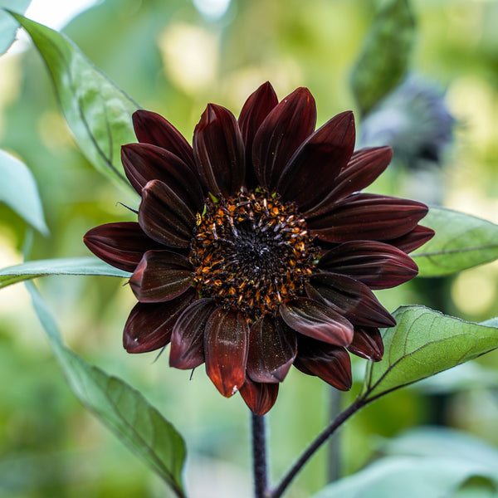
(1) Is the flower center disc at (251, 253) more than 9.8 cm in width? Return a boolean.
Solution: False
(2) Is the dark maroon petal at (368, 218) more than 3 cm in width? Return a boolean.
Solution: False
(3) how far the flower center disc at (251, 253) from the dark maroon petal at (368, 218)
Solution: 4.7 cm
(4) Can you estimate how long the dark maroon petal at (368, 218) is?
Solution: 3.6 cm
